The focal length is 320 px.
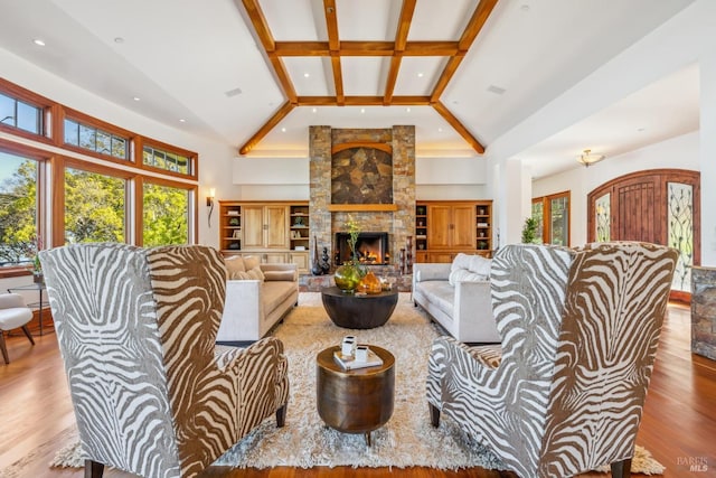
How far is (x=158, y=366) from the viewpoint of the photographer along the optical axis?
123cm

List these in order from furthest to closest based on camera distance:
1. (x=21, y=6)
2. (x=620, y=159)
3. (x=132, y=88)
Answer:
(x=620, y=159), (x=132, y=88), (x=21, y=6)

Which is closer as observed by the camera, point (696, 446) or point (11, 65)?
point (696, 446)

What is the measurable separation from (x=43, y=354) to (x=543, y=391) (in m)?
4.44

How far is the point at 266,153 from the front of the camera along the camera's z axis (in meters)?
8.73

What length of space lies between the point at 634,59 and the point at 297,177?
22.2ft

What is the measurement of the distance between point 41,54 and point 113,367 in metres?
4.56

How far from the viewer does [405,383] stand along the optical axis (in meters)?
2.54

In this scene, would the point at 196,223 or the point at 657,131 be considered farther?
the point at 196,223

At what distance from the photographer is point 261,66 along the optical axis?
5.38 m

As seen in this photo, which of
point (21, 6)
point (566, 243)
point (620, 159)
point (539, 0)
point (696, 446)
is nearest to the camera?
point (696, 446)

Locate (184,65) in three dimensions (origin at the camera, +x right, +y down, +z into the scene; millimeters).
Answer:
(-2559, -2551, 4664)

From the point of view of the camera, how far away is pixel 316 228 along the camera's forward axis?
26.0 ft

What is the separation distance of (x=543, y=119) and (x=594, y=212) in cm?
319

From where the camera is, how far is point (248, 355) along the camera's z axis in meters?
1.68

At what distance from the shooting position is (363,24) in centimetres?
450

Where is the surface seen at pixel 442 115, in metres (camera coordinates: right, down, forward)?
(1.97, -2.86, 7.38)

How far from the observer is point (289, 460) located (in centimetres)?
169

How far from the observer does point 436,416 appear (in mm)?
1966

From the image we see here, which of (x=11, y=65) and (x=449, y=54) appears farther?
(x=449, y=54)

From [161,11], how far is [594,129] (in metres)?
6.18

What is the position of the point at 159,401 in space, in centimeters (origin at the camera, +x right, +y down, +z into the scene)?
(-79, 65, 127)

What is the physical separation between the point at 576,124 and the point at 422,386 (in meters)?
4.66
